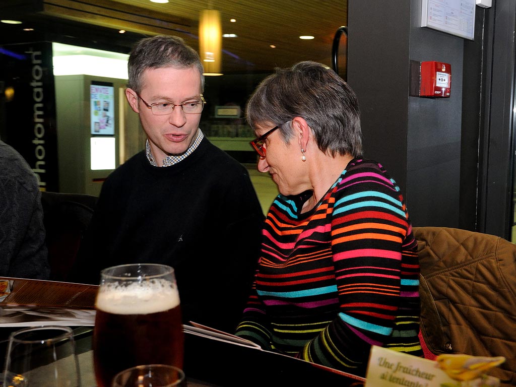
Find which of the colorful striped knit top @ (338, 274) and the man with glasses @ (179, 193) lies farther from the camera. It would be the man with glasses.
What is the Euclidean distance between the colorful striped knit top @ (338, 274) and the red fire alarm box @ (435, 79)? 1.00 meters
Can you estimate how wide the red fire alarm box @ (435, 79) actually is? 0.09 meters
